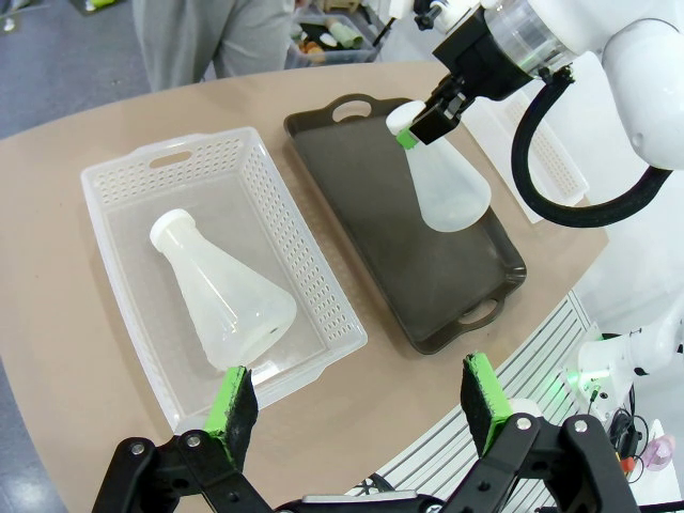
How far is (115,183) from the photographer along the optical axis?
37.5 centimetres

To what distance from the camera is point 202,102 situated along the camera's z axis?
517mm

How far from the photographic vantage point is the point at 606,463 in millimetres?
71

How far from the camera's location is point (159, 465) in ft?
0.292

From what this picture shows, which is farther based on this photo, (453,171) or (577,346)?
(577,346)

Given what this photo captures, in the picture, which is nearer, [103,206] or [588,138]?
[103,206]

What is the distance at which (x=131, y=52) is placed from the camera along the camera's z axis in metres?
1.536

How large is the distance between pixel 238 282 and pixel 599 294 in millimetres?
1686

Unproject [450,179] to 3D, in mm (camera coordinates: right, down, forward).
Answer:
(130, -98, 443)

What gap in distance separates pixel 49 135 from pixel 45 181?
7.7 centimetres

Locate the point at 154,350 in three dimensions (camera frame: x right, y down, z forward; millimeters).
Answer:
(-198, 94, 372)

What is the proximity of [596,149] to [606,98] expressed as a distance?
21.8cm

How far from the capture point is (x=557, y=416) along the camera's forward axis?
0.742m

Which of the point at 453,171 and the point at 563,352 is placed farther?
the point at 563,352

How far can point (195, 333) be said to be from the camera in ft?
1.299

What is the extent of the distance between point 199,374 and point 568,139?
1.641 m

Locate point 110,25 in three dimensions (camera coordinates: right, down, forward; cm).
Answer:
(-124.6, -127.5, 154.5)

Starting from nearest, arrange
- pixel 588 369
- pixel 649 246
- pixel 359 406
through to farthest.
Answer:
pixel 359 406 < pixel 588 369 < pixel 649 246

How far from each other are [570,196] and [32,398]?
1.025 metres

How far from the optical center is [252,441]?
37.7 centimetres

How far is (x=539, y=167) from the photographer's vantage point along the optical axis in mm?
815

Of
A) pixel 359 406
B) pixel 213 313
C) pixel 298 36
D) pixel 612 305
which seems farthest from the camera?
pixel 298 36

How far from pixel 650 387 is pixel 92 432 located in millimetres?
1812
